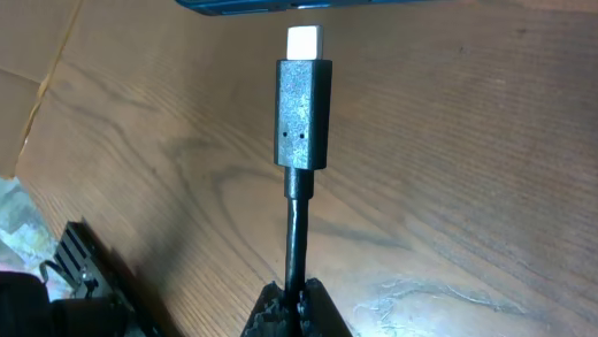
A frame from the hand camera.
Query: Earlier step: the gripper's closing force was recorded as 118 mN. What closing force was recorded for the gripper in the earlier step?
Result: 118 mN
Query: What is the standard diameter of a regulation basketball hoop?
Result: A regulation basketball hoop has an inside diameter of 18 inches, or about 46 centimetres.
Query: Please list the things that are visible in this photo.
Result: A black cable with a metal-tipped connector, black gripper tips, part of a dark device, a black object and some crinkled clear plastic are visible.
Query: I want to know how far the point @ 304,109 is from the camera. Give it in mm.
Result: 89 mm.
Query: Need to know the nearer one: the spot at pixel 83,206 or the spot at pixel 393,322.
Result: The spot at pixel 393,322.
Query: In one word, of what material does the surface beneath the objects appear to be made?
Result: Wood
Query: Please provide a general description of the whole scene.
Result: A black cable is held upright in the frame by dark gripper tips at the bottom edge, with its metal connector pointing towards a dark device at the top. Behind it is a brown surface with a visible grain. A black object and some crinkled clear plastic are partly visible at the lower left.
